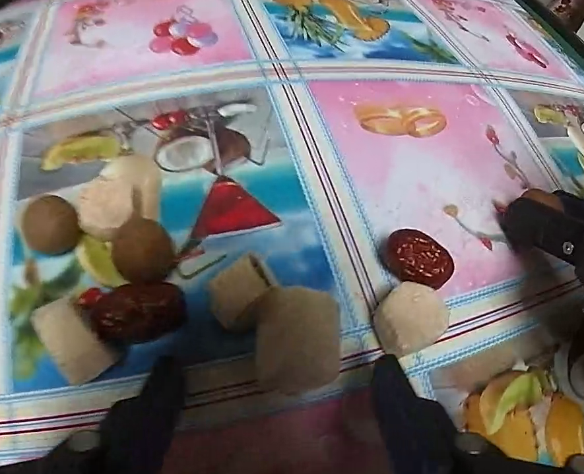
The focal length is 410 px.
In three-dimensional space, how far apart are the spot at pixel (430, 411) and the spot at pixel (468, 252) (centimetres)? Roughly is fine. Write numbers in words. nine centimetres
In three-dimensional space, how far apart are the spot at pixel (462, 443) and the spot at pixel (567, 352) (centimetres)? Roughly is fine. Write numbers in words. eleven centimetres
In three-dimensional space, how far apart are the spot at pixel (41, 384) and the spot at pixel (115, 277) (centimetres)? Roughly is fine. Write numbers in words. five centimetres
Which of these is closer to the viewer: the spot at pixel (41, 384) or the spot at pixel (430, 411)? the spot at pixel (430, 411)
distance camera the spot at pixel (567, 352)
Answer in centimetres. Roughly is fine. Write numbers in words. fifteen centimetres
Tell me the distance from the camera to the spot at pixel (115, 277). Answer in centimetres. Roughly is fine. Write numbers in words. fourteen centimetres
how far away is the spot at pixel (101, 129) from the camera in this shot
Answer in centimetres. Roughly is fine. Write numbers in words. seventeen centimetres
